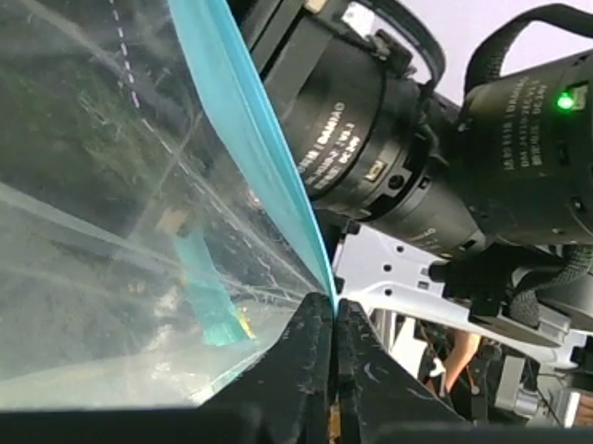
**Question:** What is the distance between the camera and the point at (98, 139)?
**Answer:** 7.3 in

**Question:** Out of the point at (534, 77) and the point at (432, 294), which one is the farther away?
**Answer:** The point at (432, 294)

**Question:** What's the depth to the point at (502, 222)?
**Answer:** 7.6 in

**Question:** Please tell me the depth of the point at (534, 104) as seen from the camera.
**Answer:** 6.7 in

